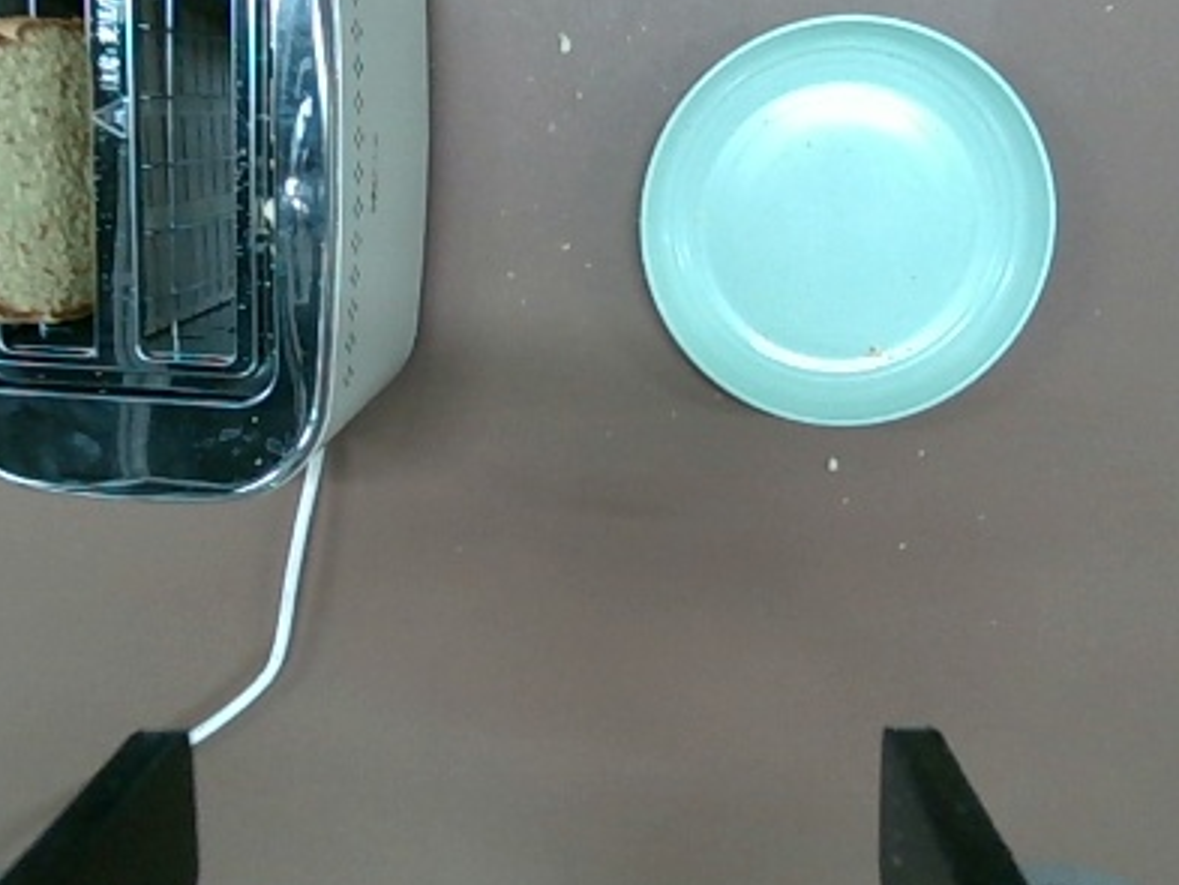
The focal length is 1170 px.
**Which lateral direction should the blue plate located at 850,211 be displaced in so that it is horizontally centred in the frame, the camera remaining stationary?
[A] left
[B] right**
[A] left

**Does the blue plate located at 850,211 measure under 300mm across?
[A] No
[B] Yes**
[B] Yes

